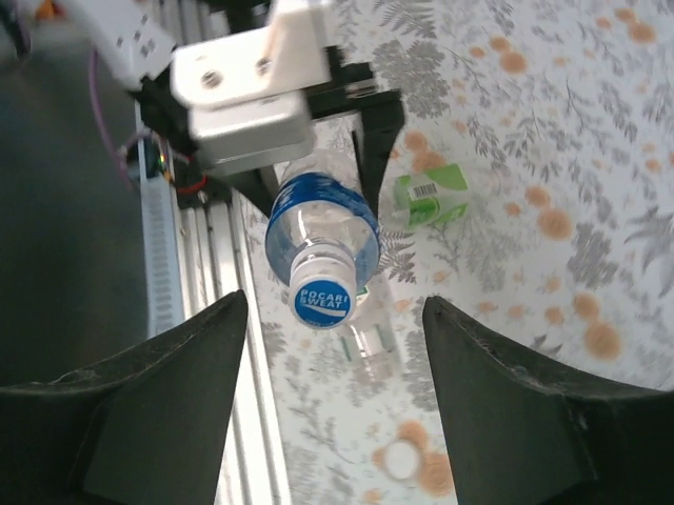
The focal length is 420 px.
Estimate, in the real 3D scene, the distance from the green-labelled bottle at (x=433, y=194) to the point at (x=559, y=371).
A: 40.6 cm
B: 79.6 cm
A
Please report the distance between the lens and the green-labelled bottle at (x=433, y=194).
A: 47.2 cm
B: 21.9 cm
A
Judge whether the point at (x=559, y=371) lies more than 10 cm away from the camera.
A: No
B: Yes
A
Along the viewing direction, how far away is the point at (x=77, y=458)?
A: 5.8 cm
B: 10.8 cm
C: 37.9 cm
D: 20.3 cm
A
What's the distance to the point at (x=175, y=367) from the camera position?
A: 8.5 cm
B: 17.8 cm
A
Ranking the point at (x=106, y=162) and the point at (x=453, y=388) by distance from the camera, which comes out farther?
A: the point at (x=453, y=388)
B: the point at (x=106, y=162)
B
